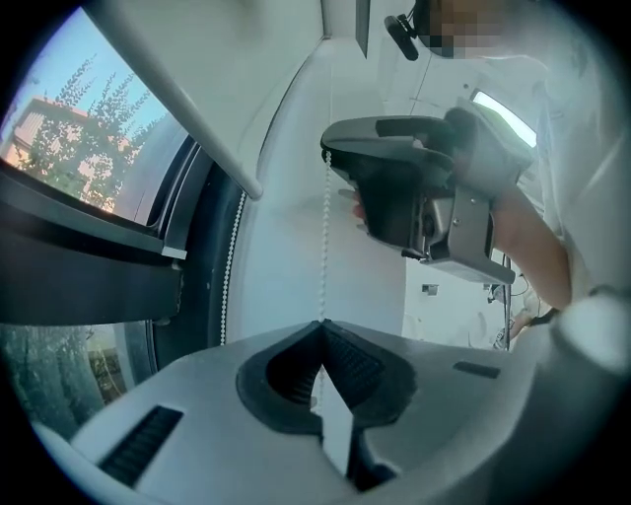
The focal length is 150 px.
What distance separates the point at (267, 255) from the camera in cm? Return JSON. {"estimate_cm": 18.7}
whether the point at (439, 166) is farther from the viewer than the point at (346, 281)
Return JSON. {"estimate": false}
Give me the depth of the point at (427, 155). In cm, please. Return JSON. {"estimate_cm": 7.4}
For this image, determine the depth of the point at (322, 212). In cm, please. Return JSON. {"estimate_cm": 19.0}
please estimate depth for the point at (266, 279)
In cm, please. Return JSON. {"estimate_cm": 18.2}
What's the range from the camera to the point at (336, 375) in cm? Return JSON. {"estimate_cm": 8.4}
